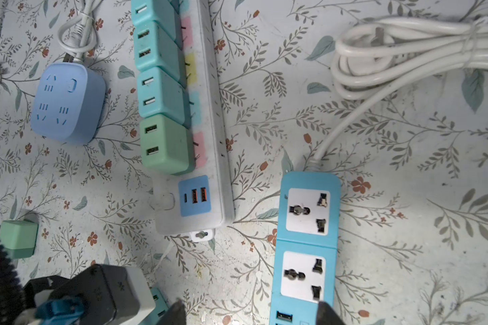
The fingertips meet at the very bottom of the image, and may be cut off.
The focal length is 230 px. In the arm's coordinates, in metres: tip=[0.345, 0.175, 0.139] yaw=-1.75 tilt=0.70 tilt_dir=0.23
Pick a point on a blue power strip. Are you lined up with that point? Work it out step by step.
Blue power strip: pixel (306, 268)
Going straight down, the gripper lands at: (285, 269)
Offset right in the image ≈ 0.017 m
Offset up in the image ≈ 0.002 m
Image right, in the arm's axes = (cos(yaw), sin(yaw)) = (cos(-1.75), sin(-1.75)) = (-0.178, -0.984)
Image up, in the arm's axes = (-sin(yaw), cos(yaw)) = (0.984, -0.178)
Move = offset right * image right + offset up * image up = 0.017 * (-0.178, -0.984) + 0.002 * (0.984, -0.178) = (-0.001, -0.017) m
Target = tip + move = (0.345, 0.175) + (-0.001, -0.017) = (0.344, 0.158) m
Length of the move = sqrt((-0.001)^2 + (-0.017)^2) = 0.017 m
Lined up (within 0.02 m)? 0.017 < 0.02, so yes
